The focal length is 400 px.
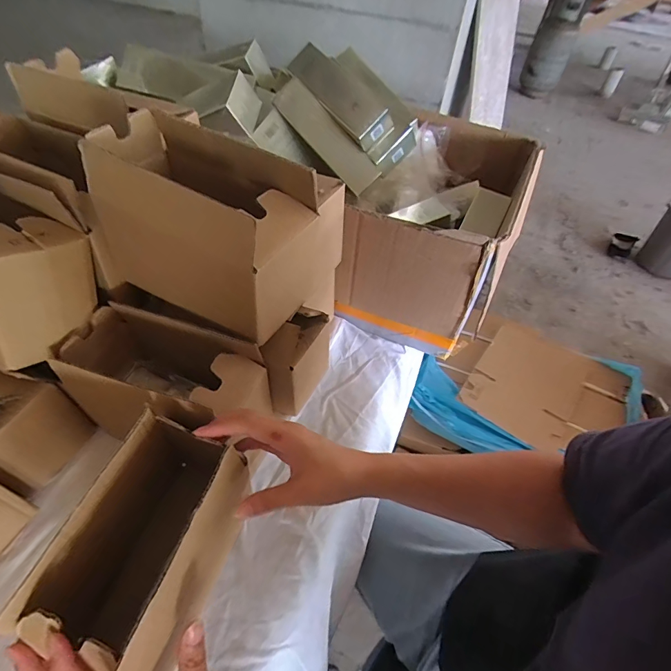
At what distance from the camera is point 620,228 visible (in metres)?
2.24

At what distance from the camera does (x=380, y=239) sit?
48.6 centimetres

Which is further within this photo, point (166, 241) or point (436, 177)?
point (436, 177)

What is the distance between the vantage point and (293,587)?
415 mm

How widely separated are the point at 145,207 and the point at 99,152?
5.0 cm

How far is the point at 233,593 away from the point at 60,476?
0.24 meters

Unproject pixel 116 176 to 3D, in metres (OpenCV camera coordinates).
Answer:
(-0.175, -0.127, 0.320)

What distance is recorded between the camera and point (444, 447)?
102.3cm

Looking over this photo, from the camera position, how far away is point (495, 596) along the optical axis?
1.330 feet

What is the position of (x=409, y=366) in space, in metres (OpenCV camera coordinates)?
(0.114, 0.049, 0.619)

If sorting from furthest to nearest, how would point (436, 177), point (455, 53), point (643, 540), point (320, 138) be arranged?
1. point (455, 53)
2. point (436, 177)
3. point (320, 138)
4. point (643, 540)

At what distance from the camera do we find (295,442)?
34.4 cm

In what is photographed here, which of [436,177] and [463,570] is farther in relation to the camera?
[436,177]

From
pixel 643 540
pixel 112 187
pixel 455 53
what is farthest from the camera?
pixel 455 53

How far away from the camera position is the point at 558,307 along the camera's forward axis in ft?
5.53

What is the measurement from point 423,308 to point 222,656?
445 mm

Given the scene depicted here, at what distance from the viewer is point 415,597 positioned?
0.51 metres

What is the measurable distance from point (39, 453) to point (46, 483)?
0.04m

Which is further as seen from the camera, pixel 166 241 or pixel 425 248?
pixel 425 248

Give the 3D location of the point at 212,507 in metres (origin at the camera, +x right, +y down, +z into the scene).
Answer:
(-0.099, 0.138, 0.322)

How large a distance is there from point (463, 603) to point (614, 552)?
0.663 feet

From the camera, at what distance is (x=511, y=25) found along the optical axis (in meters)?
1.04

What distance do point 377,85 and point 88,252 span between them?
21.35 inches
